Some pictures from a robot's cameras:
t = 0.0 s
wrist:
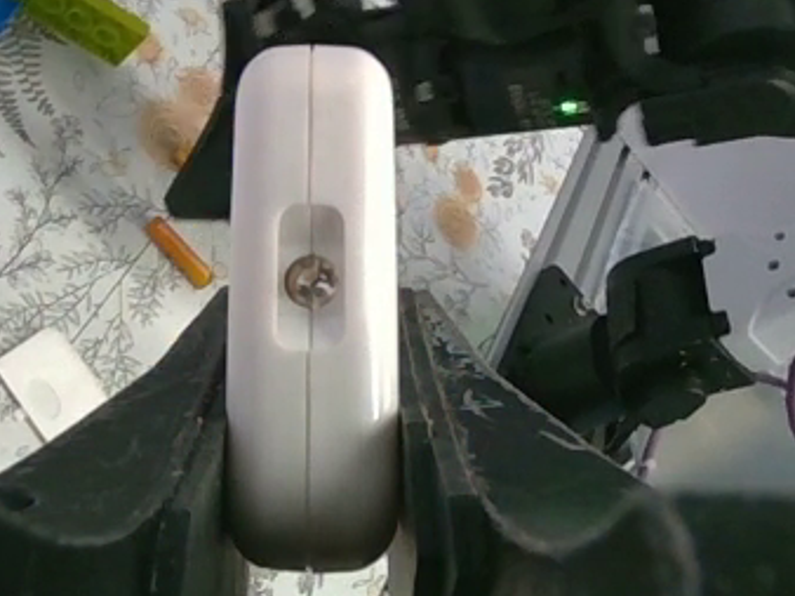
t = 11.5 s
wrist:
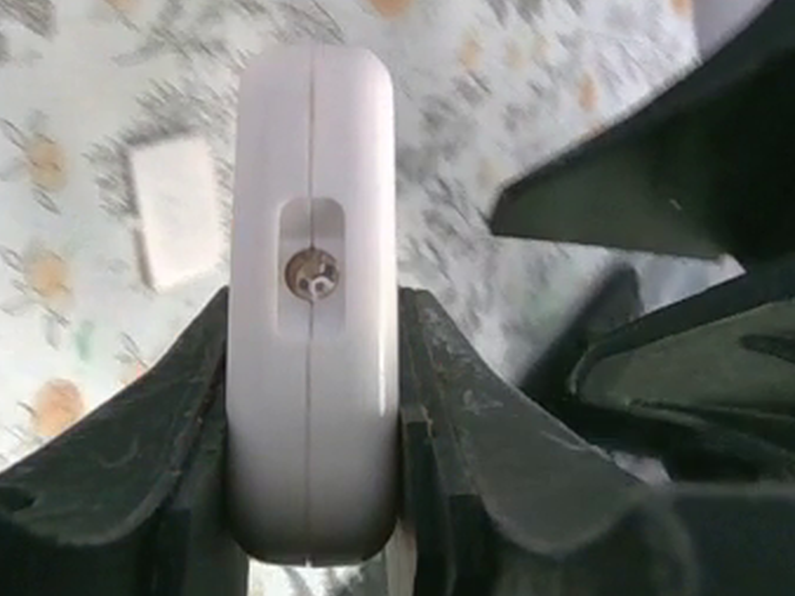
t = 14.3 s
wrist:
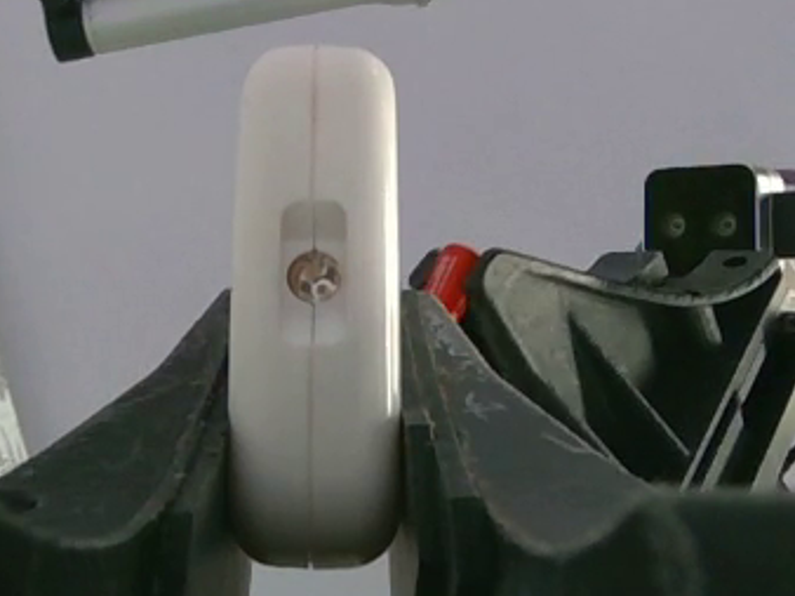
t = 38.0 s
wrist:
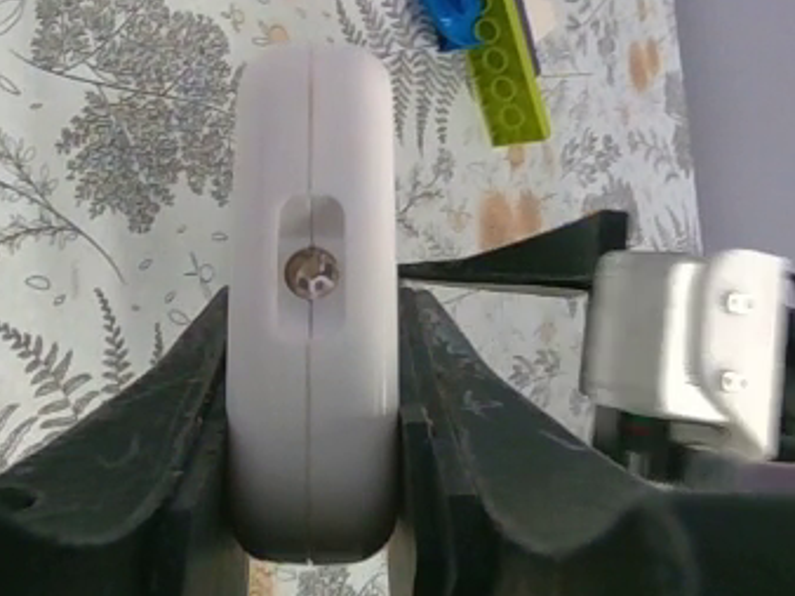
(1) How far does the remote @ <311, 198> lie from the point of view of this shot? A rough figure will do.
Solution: 0.10 m.
